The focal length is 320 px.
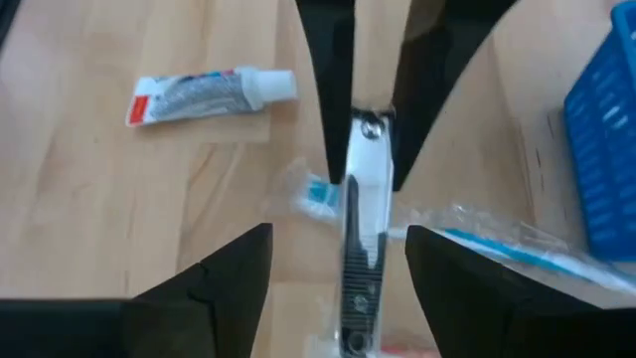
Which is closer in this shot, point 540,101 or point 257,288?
point 257,288

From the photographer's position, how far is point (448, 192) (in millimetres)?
170

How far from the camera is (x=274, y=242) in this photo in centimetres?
16.7

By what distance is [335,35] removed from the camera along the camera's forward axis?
0.087 m

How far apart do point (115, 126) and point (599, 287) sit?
273mm

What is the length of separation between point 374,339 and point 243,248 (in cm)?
4.9

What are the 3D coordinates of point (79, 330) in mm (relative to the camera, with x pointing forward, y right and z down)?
(34, -25, 16)

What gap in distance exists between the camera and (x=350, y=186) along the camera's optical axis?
0.102 m

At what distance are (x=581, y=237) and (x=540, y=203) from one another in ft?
0.078

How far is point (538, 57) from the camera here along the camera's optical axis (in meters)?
0.195

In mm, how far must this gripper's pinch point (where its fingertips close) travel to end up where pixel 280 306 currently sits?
69

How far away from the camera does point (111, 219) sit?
0.177 meters

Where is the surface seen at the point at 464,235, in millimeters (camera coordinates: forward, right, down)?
(161, 75, 27)

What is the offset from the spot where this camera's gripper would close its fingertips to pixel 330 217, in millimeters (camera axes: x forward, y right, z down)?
(57, -3, 0)

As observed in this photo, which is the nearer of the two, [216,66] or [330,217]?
[330,217]

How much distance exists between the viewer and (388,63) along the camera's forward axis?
0.200 metres

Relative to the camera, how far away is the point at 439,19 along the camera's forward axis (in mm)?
89

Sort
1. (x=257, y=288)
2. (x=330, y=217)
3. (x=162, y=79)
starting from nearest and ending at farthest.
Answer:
(x=257, y=288), (x=330, y=217), (x=162, y=79)

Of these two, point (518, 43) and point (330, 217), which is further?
point (518, 43)

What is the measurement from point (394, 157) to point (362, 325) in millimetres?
52

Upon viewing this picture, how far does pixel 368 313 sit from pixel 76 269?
159mm

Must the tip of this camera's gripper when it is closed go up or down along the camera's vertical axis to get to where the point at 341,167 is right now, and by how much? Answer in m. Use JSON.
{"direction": "up", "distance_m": 0.023}

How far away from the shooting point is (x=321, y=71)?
0.091 metres

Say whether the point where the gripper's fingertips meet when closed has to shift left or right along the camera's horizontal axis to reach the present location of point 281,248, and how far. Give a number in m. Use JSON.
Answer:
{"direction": "left", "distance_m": 0.028}

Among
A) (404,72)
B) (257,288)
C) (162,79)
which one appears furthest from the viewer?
(162,79)

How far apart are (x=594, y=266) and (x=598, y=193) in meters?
0.034

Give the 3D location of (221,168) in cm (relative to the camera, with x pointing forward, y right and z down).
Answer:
(18.3, -5.3, -0.7)
